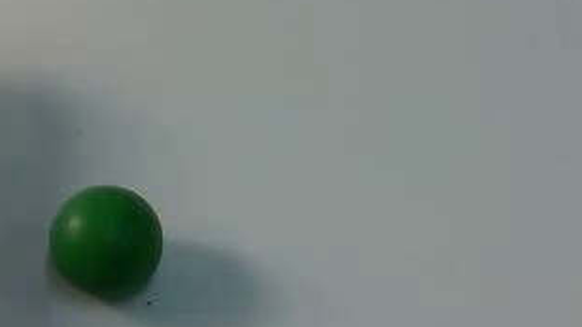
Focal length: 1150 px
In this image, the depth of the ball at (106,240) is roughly seventeen inches.
